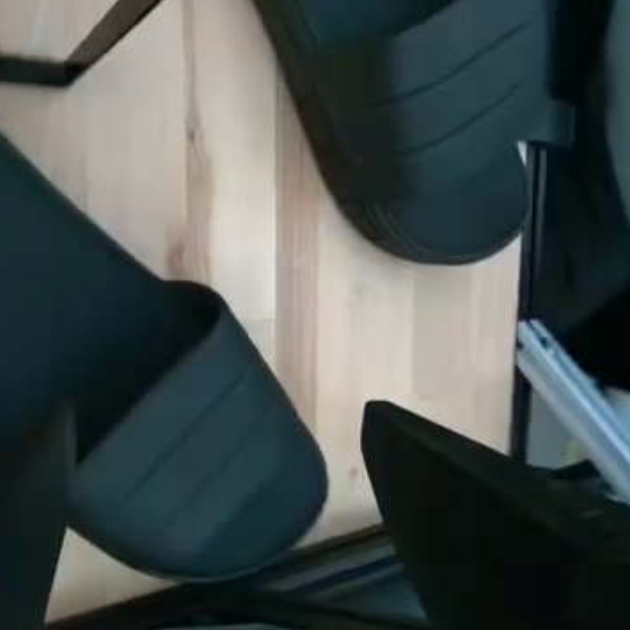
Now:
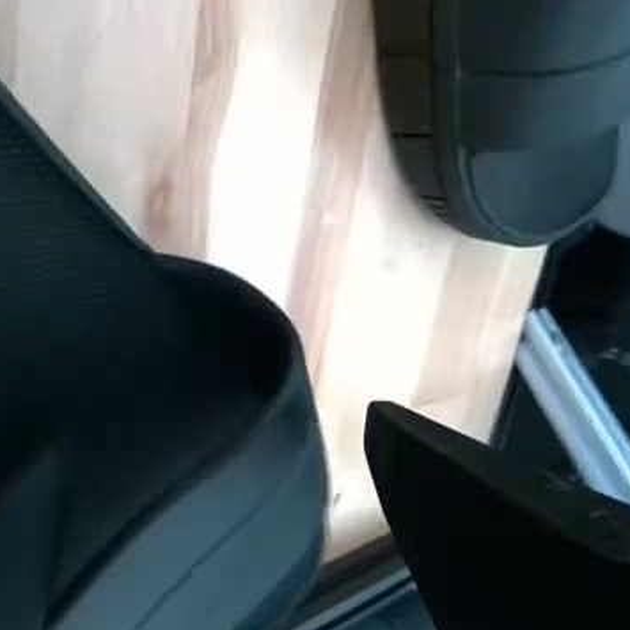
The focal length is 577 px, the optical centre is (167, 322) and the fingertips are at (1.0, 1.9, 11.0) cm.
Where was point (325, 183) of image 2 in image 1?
[291, 240]
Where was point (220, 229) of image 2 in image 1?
[219, 274]
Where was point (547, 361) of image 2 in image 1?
[542, 363]
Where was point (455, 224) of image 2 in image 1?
[401, 255]
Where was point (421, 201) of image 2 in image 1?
[371, 243]
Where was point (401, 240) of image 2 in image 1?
[366, 273]
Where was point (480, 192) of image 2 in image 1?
[402, 230]
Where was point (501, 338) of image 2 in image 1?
[492, 343]
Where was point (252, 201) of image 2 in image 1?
[239, 256]
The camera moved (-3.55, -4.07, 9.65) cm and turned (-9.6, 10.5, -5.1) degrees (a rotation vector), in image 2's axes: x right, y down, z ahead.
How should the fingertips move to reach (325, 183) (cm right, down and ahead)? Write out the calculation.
In image 1: (291, 240)
Lens distortion: small
Corrected for the turn = (291, 240) rotated by (9.6, -10.5, 5.1) degrees = (197, 148)
Parallax in x = 197 - 325 = -128 px
Pixels from centre = 197 - 167 = 30 px
Depth = (focal length · move right - pixels from centre · move ahead) / parallax = (577 · (-3.55) - 30 · 9.65) / (-128) = (-2048.35 - 289.5) / (-128) = -2337.85 / (-128) = 18.3 cm
Right of the camera = (x - centre x) · depth / focal length = (325 - 167) · 18.3 / 577 = 5.0 cm
Down from the camera = (y - centre y) · depth / focal length = (183 - 322) · 18.3 / 577 = -4.4 cm
Offset = (right, down, depth) - fingertips = (5.0, -4.4, 18.3) - (1.0, 1.9, 11.0) = (4.0, -6.3, 7.3) cm
Between the fingers? no
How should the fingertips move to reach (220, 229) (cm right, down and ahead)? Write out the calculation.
In image 1: (219, 274)
Lens distortion: small
Corrected for the turn = (219, 274) rotated by (9.6, -10.5, 5.1) degrees = (121, 174)
Parallax in x = 121 - 220 = -99 px
Pixels from centre = 121 - 167 = -46 px
Depth = (focal length · move right - pixels from centre · move ahead) / parallax = (577 · (-3.55) - (-46) · 9.65) / (-99) = (-2048.35 - (-443.9)) / (-99) = -1604.45 / (-99) = 16.2 cm
Right of the camera = (x - centre x) · depth / focal length = (220 - 167) · 16.2 / 577 = 1.5 cm
Down from the camera = (y - centre y) · depth / focal length = (229 - 322) · 16.2 / 577 = -2.6 cm
Offset = (right, down, depth) - fingertips = (1.5, -2.6, 16.2) - (1.0, 1.9, 11.0) = (0.5, -4.5, 5.2) cm
Between the fingers? no
